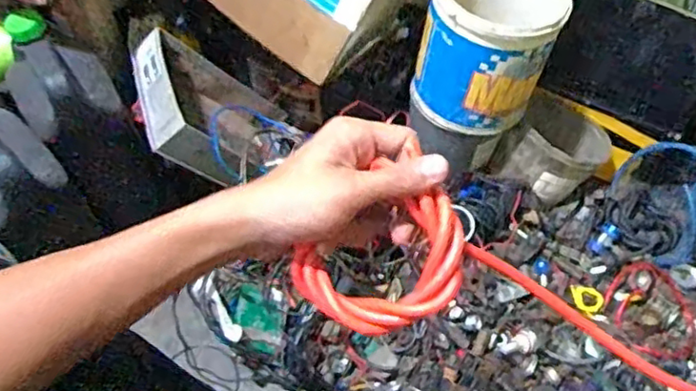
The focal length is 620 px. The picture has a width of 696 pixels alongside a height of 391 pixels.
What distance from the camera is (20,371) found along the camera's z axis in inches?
12.82

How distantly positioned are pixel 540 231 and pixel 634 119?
22.6 centimetres

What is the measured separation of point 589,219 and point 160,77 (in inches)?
27.13

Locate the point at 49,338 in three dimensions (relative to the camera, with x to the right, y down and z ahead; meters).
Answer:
(-0.159, 0.076, 0.333)

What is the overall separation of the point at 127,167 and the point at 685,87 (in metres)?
0.805

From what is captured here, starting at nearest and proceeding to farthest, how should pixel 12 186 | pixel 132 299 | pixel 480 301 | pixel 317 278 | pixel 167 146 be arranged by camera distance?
pixel 132 299 < pixel 317 278 < pixel 12 186 < pixel 167 146 < pixel 480 301

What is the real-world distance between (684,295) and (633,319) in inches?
3.81

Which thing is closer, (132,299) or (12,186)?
(132,299)

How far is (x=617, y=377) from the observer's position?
32.62 inches

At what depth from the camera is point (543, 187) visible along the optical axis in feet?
3.186

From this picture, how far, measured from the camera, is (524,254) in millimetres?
958

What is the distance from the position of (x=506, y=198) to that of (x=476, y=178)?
0.190 ft

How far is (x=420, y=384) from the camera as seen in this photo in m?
0.845

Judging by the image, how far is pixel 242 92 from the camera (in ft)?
3.316

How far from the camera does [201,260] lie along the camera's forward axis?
36.2 centimetres

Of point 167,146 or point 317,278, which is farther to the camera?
point 167,146

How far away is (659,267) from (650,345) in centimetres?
12.7

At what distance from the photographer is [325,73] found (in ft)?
2.896

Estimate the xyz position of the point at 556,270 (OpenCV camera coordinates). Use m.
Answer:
(0.325, 0.117, 0.950)

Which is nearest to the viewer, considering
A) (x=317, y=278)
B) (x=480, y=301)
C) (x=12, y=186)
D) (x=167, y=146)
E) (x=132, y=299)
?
(x=132, y=299)

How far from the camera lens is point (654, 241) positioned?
956 mm

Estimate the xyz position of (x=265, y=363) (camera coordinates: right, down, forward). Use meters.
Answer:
(-0.111, 0.229, 0.836)

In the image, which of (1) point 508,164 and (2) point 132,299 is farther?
(1) point 508,164
